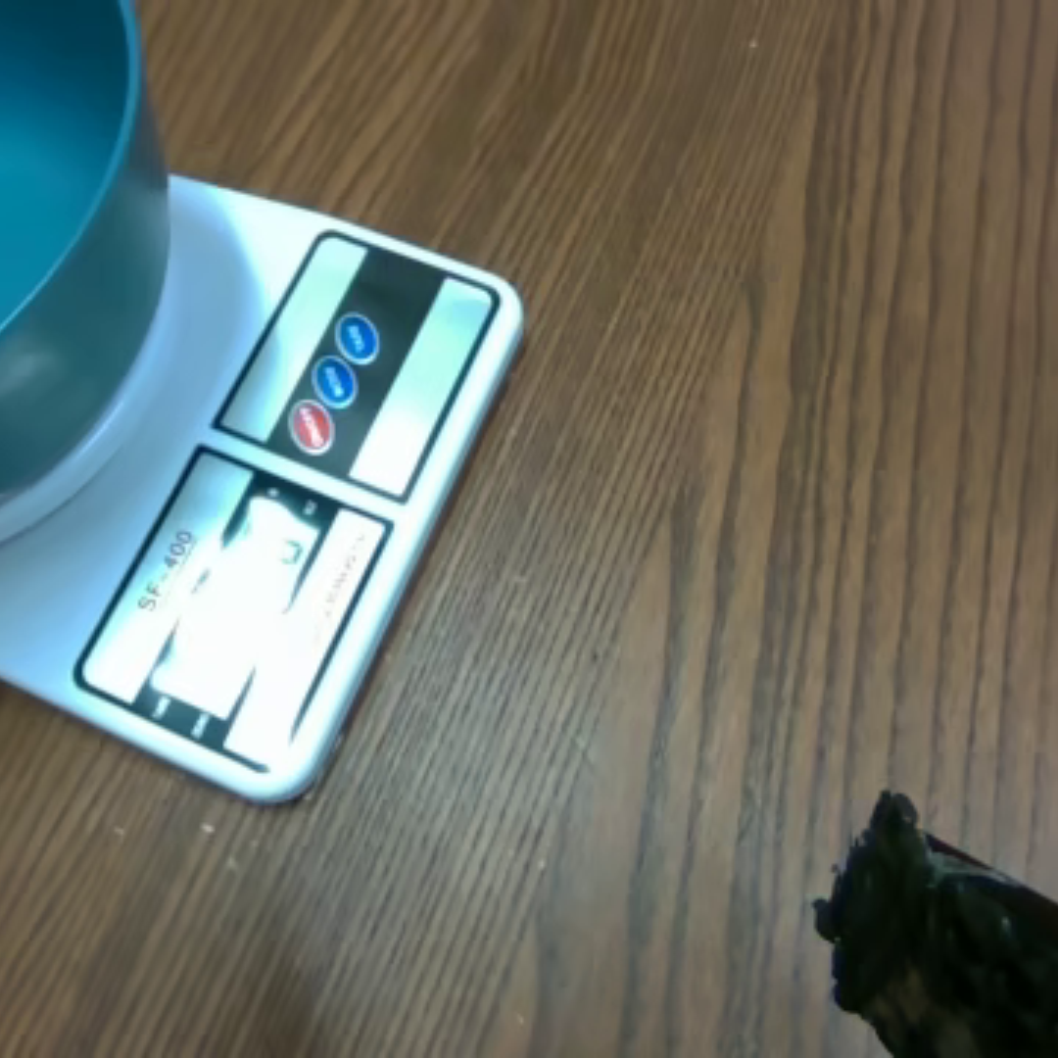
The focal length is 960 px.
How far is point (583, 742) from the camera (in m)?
0.23
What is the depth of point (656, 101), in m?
0.30
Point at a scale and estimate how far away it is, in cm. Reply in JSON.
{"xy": [174, 589], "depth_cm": 23.5}
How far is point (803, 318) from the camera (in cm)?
26.4
